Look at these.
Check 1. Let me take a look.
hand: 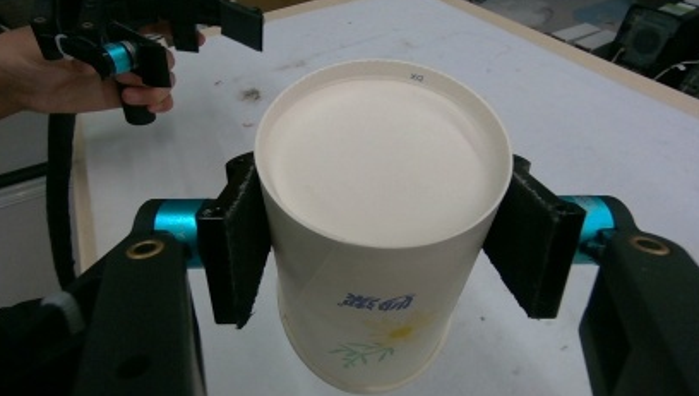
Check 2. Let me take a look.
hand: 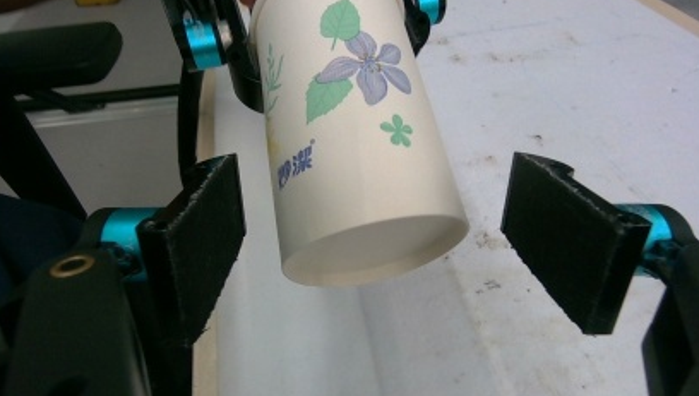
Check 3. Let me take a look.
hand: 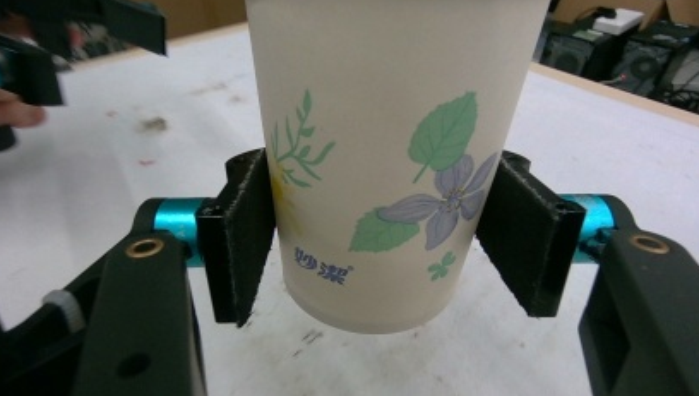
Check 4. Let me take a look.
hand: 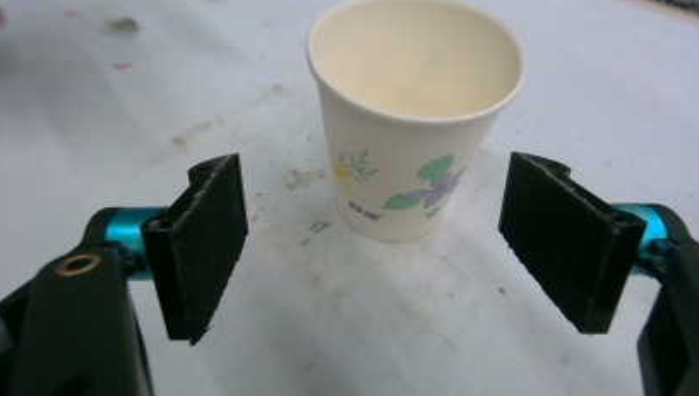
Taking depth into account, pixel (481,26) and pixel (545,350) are 4.8 inches apart.
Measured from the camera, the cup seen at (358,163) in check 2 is 3.5 inches away.
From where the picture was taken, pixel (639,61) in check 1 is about 51.4 inches away.
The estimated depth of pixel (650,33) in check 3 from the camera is 54.7 inches.
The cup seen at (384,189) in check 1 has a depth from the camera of 3.2 inches.
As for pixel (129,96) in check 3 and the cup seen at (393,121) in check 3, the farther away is pixel (129,96) in check 3.
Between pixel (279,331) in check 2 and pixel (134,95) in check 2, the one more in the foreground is pixel (279,331) in check 2.
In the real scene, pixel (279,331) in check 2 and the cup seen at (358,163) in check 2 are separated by 6.0 inches, point to point.
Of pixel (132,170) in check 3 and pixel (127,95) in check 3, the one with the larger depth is pixel (127,95) in check 3.
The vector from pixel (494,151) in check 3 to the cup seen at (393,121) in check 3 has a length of 1.1 inches.
